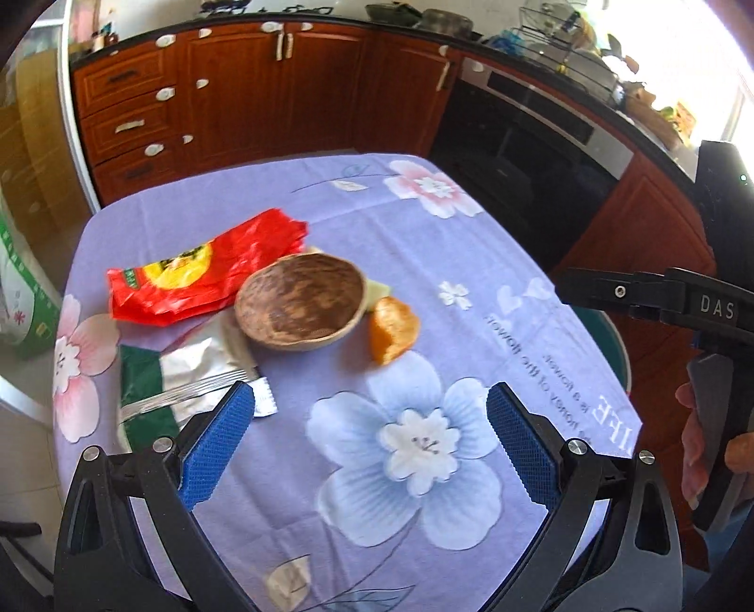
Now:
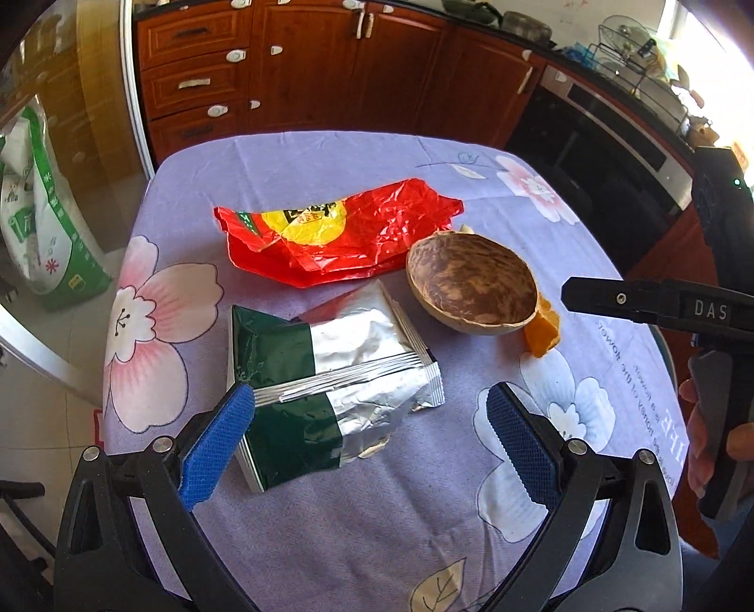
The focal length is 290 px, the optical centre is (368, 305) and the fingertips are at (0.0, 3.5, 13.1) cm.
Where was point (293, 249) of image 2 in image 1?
[154, 296]
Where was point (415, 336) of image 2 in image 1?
[245, 356]
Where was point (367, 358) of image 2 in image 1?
[201, 377]
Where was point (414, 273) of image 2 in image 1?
[254, 300]
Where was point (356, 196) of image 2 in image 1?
[221, 235]
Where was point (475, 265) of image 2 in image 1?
[322, 282]
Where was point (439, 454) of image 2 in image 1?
[273, 457]
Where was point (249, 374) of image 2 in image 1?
[126, 394]
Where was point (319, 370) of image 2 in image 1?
[165, 389]
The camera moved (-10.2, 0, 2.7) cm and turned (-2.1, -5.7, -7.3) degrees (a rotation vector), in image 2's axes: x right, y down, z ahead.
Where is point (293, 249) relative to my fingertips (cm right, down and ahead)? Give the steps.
Match in image 1: (154, 296)
Lens distortion: too large to triangulate
Depth ≈ 18.7 cm
Right of the camera ≈ -5.0 cm
Down from the camera ≈ -3.8 cm
Offset = (right, down, depth) - fingertips = (-5.0, -3.8, 18.7) - (0.0, 3.5, 13.1) = (-5.0, -7.3, 5.6) cm
Between the fingers? no
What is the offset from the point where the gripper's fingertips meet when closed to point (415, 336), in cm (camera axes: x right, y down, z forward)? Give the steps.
Match in image 1: (245, 356)
Lens distortion: too large to triangulate
Depth ≈ 17.7 cm
Right of the camera = (x - centre x) * depth / focal length = (415 - 368) * 17.7 / 290 = 2.9 cm
Down from the camera = (y - centre y) * depth / focal length = (336 - 305) * 17.7 / 290 = 1.9 cm
Offset = (right, down, depth) - fingertips = (2.9, 1.9, 17.7) - (0.0, 3.5, 13.1) = (2.9, -1.6, 4.6) cm
Between the fingers? no
